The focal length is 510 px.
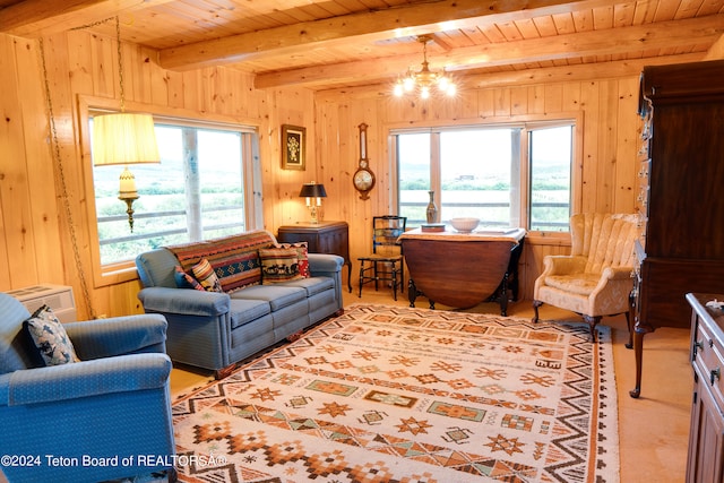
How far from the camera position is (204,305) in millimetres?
3195

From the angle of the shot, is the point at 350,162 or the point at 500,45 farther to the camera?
the point at 350,162

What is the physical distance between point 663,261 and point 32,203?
3591 mm

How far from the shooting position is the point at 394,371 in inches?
131

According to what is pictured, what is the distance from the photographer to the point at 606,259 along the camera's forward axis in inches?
173

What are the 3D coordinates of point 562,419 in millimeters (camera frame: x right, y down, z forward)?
(1034, 915, 2631)

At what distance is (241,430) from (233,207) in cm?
282

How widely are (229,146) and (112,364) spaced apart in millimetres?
3209

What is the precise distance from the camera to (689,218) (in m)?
2.45

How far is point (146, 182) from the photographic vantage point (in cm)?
404

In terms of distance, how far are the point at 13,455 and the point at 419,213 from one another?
4475 mm

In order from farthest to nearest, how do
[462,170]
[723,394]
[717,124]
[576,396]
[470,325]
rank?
1. [462,170]
2. [470,325]
3. [576,396]
4. [717,124]
5. [723,394]

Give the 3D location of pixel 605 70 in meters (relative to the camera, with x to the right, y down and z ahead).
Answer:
(2.23, -1.56, 4.67)

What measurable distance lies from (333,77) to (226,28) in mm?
1304

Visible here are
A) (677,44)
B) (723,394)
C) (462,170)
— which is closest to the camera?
(723,394)

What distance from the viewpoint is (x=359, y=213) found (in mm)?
6008

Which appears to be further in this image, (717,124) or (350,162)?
(350,162)

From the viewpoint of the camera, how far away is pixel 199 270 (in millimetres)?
3645

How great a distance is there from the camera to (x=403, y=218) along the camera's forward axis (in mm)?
5684

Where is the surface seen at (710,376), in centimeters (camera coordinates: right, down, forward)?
(97, 37, 142)

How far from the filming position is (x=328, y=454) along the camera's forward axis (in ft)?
7.68

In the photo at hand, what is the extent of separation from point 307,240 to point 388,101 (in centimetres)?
184

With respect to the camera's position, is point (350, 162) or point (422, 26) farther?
point (350, 162)
